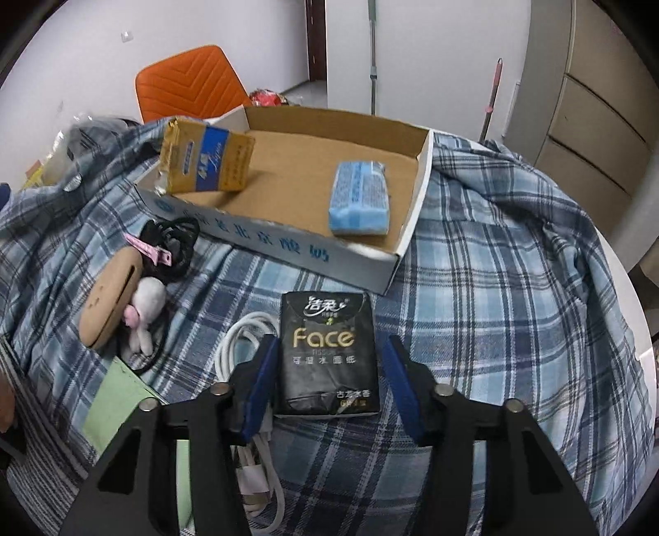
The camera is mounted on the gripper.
<question>Distance of the small plush toy at (143, 313) from camera < 20 cm? Write 1 for yes and 0 for no.</question>
<answer>1</answer>
<question>Find a blue tissue pack and give the pixel.</question>
<answer>(360, 198)</answer>
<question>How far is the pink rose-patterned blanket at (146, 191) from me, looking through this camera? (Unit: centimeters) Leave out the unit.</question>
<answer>no pink rose-patterned blanket visible</answer>
<question>Find the plaid cloth and give the pixel.</question>
<answer>(494, 309)</answer>
<question>is the surface at (256, 94) behind the orange chair at (189, 83) depth-wise
Write 1 for yes and 0 for no.</question>
<answer>1</answer>
